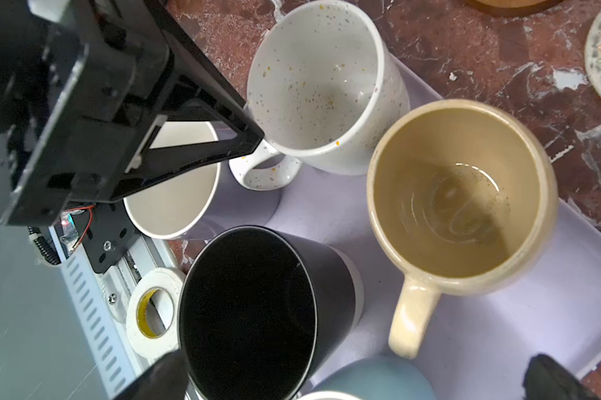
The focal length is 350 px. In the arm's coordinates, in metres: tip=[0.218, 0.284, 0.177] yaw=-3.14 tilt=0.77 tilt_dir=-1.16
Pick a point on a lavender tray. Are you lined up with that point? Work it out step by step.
Lavender tray: at (581, 297)
Going straight down, the gripper lands at: (416, 318)
Error right in the picture ≈ 0.088 m
Error up in the picture ≈ 0.007 m
Picture right, in the arm's axes = (cos(yaw), sin(yaw)) = (cos(-3.14), sin(-3.14)) = (-1.000, -0.002)
Picture up, in the arm's axes = (-sin(yaw), cos(yaw)) = (0.002, -1.000)
Move = error right × picture right + error up × picture up = 0.088 × (-1.000, -0.002) + 0.007 × (0.002, -1.000) = (-0.088, -0.007) m
Goal = tip + move = (0.218, 0.284) + (-0.088, -0.007) = (0.130, 0.277) m
Length of the move = √((-0.088)² + (-0.007)²) = 0.088 m
Lined up (within 0.02 m)? 0.088 ≥ 0.02, so no
